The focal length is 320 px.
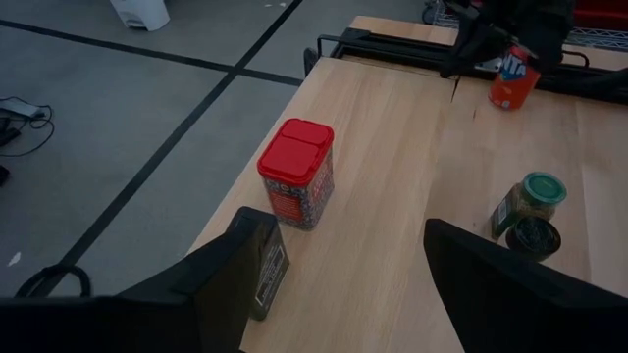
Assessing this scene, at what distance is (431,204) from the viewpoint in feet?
1.617

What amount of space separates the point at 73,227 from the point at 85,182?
26.9cm

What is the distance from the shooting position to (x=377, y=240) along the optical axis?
297 mm

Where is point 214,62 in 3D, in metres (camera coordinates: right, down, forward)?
(-0.714, -0.824, 2.213)

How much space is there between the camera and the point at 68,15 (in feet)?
9.181

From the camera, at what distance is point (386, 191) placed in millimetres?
329

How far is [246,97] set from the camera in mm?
1956

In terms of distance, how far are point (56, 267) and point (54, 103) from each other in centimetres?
127.1

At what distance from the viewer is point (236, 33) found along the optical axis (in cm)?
244.3

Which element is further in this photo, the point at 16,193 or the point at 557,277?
the point at 16,193

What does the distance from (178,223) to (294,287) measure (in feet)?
4.320

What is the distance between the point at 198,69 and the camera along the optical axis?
217.3 centimetres

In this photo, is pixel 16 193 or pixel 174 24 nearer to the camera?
pixel 16 193

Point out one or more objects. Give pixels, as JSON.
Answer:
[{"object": "dark tin", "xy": [260, 267]}]

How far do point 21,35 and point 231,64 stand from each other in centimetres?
193.4

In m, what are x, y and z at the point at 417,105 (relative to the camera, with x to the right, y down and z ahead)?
(0.129, -0.096, 0.406)

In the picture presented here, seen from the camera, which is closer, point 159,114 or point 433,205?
point 433,205

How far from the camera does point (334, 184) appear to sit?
0.336 meters
